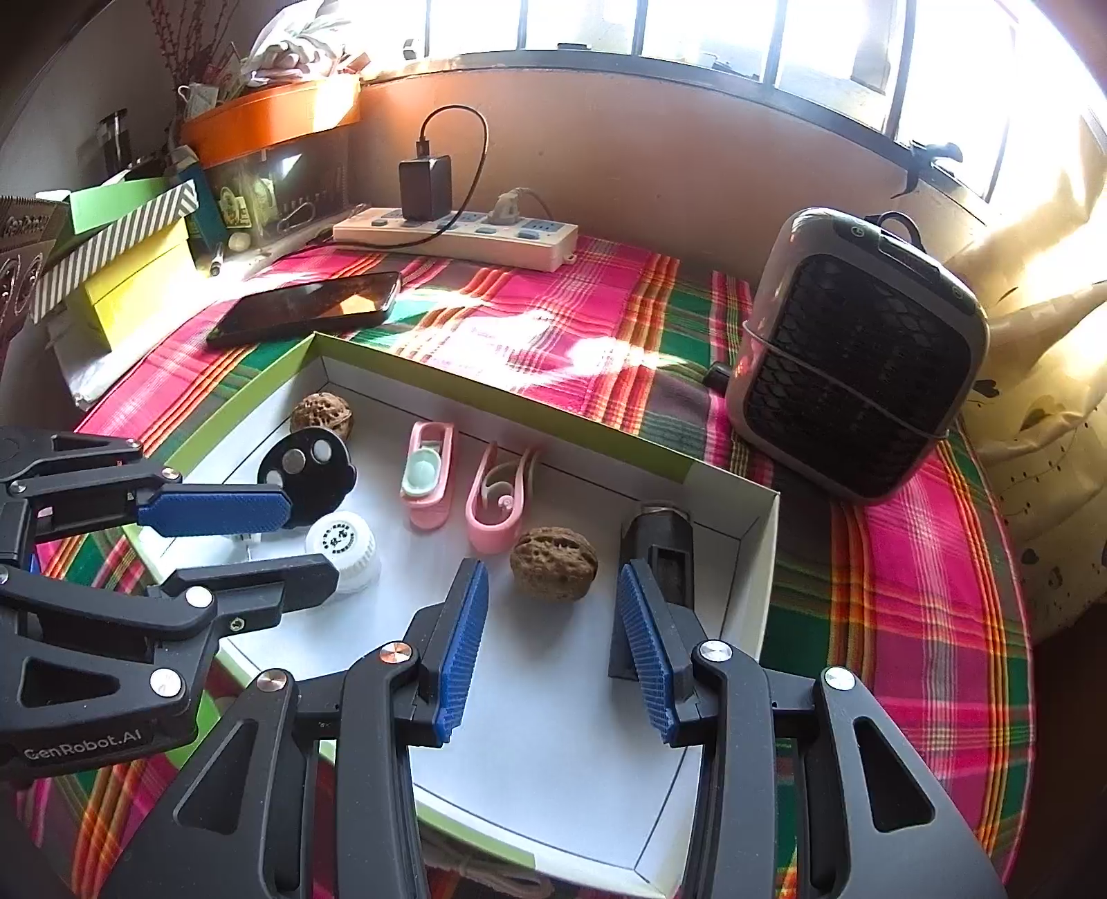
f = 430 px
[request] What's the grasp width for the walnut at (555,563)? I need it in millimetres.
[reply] 30 mm
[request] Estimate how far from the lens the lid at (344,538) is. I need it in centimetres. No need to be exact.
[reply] 14 cm
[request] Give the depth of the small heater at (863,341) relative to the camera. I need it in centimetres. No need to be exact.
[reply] 14 cm
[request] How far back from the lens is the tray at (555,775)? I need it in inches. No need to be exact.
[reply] 4 in
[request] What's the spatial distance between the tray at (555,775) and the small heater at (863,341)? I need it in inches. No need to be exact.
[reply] 8 in
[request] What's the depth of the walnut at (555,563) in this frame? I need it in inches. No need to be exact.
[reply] 5 in
